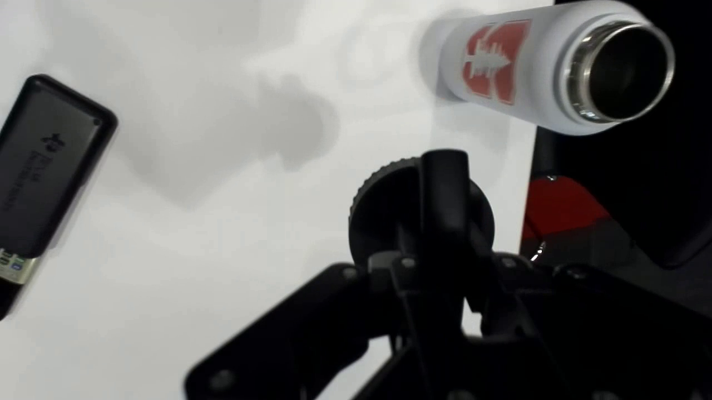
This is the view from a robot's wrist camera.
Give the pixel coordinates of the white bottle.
x=517, y=69

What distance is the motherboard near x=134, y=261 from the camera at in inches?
I'd need a view that shows the motherboard, and this one doesn't.

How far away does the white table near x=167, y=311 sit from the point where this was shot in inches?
Maybe 21.0 in.

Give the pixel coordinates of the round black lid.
x=386, y=219

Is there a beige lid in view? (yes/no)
No.

